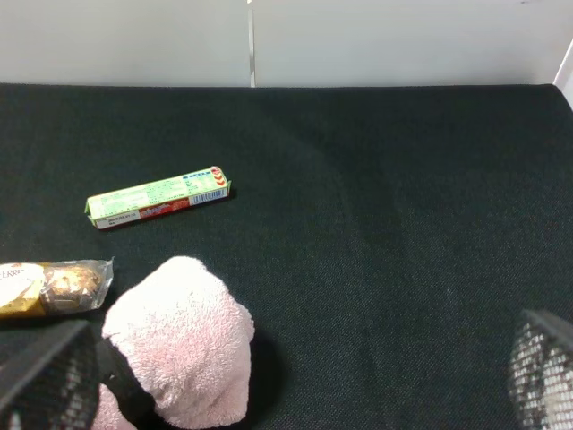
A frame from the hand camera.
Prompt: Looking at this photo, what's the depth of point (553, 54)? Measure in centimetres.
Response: In this image, the depth of point (553, 54) is roughly 67.6cm.

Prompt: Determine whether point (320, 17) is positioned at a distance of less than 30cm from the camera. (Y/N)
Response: N

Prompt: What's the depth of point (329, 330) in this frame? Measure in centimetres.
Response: In camera coordinates, point (329, 330) has a depth of 43.5cm.

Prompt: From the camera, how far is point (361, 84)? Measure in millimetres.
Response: Seen from the camera, point (361, 84) lies at a depth of 691mm.

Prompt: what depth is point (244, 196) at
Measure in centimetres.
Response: The camera sees point (244, 196) at a depth of 53.8cm.

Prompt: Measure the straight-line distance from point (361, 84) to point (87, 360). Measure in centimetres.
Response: The straight-line distance between point (361, 84) and point (87, 360) is 63.4cm.

